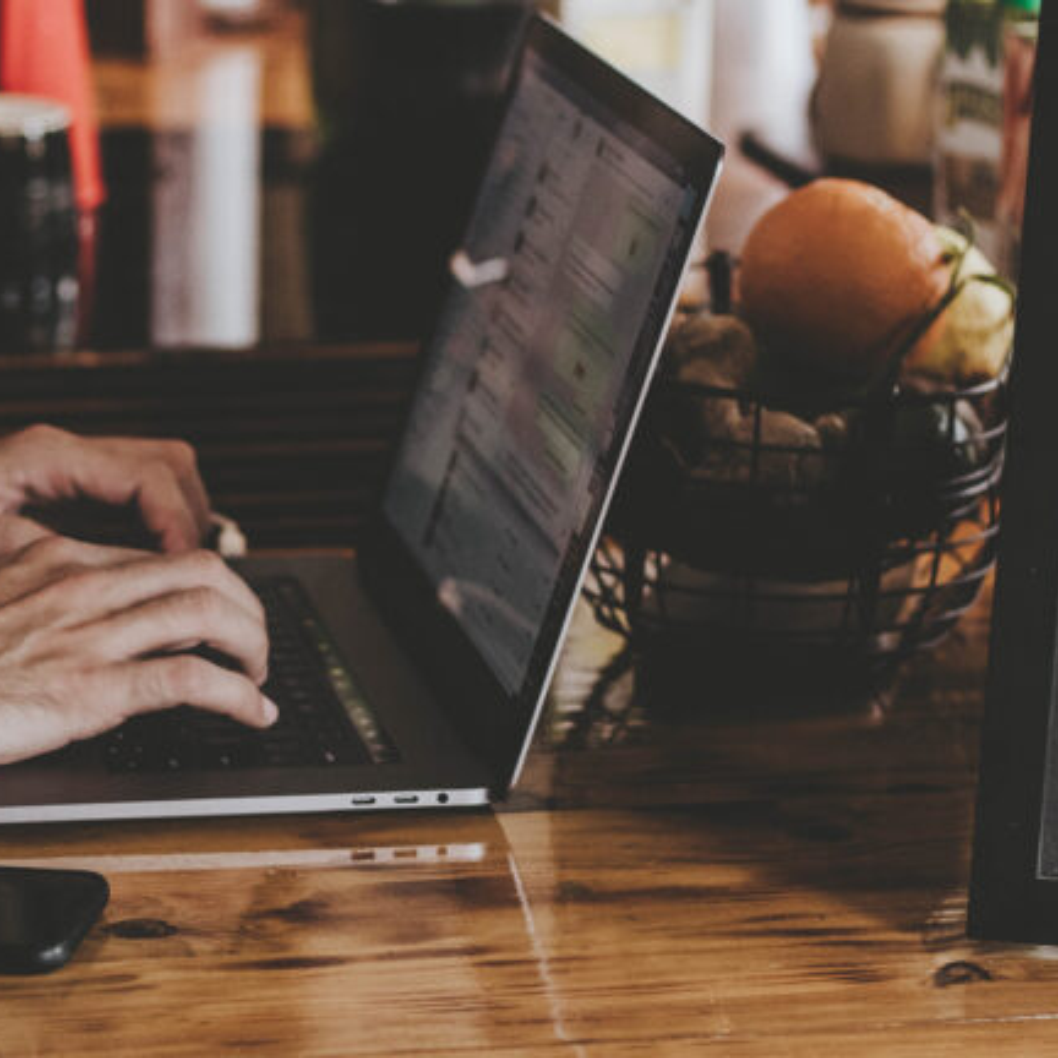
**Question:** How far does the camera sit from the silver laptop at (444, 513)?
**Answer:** Maybe 43.1in.

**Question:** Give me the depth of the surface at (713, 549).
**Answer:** It's 40.6in away.

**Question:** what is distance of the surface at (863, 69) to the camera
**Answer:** Depth: 56.2in.

